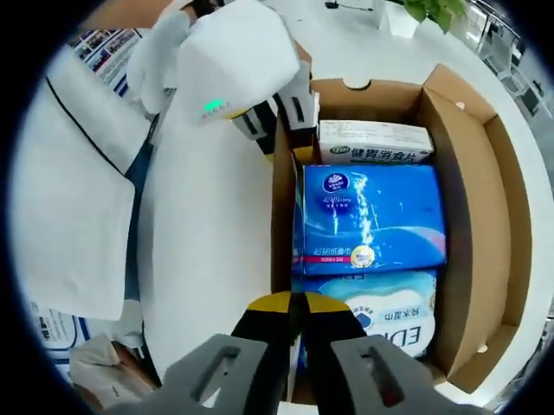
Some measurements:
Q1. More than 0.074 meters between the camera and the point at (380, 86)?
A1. yes

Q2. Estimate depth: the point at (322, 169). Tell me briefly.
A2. Close to 0.157 meters.

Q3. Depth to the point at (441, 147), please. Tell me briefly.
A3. Around 0.119 meters.

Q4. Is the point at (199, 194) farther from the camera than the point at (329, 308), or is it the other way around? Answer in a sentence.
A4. The point at (199, 194) is more distant.

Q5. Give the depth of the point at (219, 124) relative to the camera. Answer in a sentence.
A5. The depth is 0.268 meters.

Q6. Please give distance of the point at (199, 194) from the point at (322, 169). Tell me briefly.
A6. Roughly 0.179 meters.

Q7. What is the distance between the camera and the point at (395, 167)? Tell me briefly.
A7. Depth: 0.143 meters.

